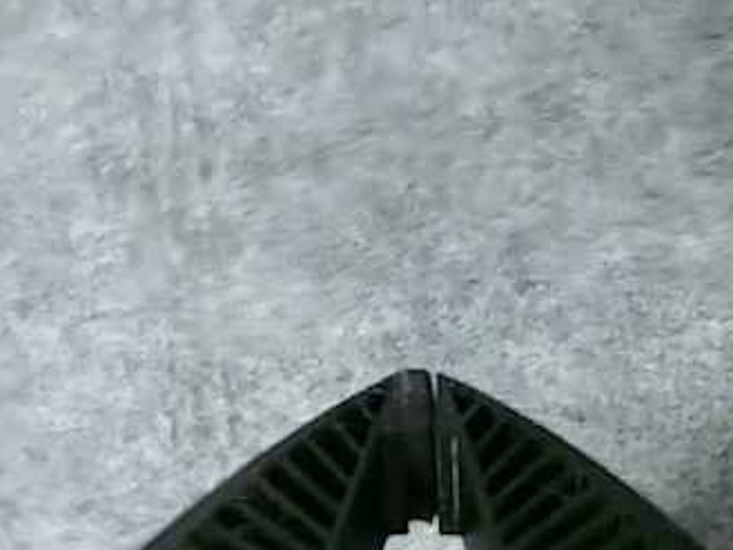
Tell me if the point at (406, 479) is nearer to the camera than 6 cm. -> No
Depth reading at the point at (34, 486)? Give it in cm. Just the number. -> 23.7
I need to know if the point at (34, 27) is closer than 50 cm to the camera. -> Yes
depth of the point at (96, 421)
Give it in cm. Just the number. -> 23.0
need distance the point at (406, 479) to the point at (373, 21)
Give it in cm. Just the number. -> 10.3
